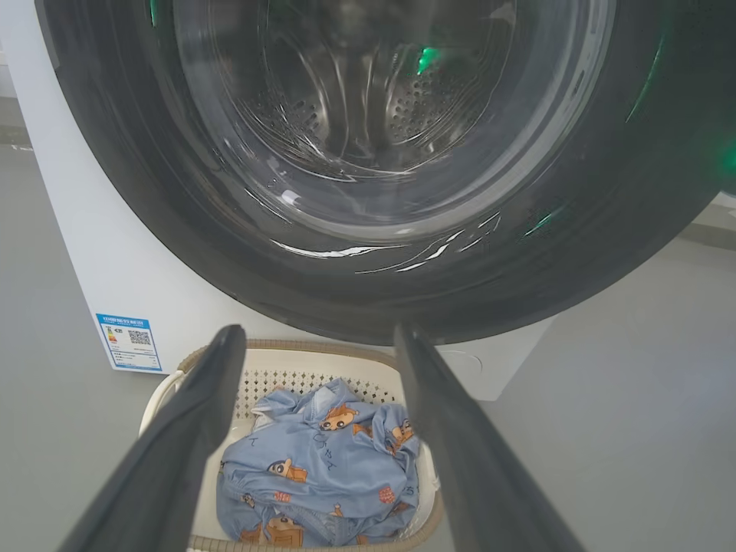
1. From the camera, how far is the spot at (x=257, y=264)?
370 mm.
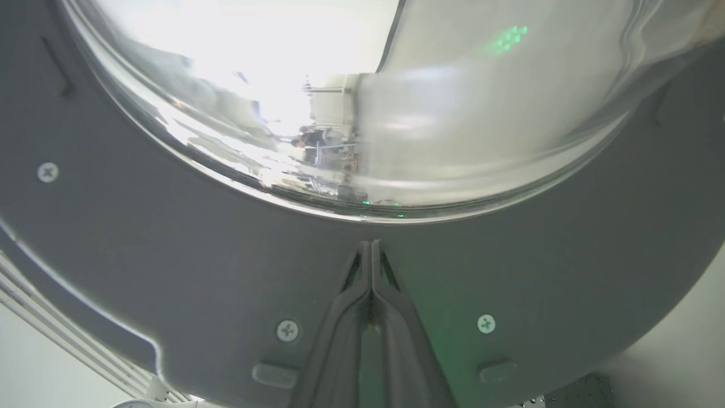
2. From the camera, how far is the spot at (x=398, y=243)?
134 mm.
